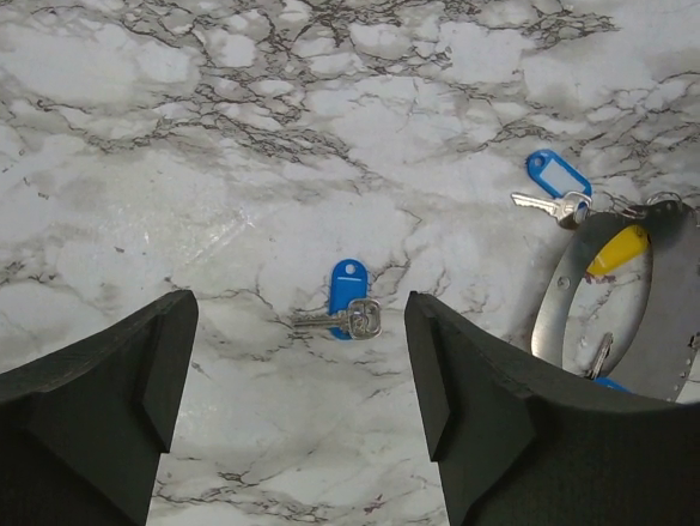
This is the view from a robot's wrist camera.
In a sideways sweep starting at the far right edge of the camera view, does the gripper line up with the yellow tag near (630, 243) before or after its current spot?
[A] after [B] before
[B]

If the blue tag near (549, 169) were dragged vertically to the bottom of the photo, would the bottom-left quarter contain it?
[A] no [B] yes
[A]

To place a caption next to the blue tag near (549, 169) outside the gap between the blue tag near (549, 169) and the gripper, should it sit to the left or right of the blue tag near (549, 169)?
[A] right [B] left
[A]

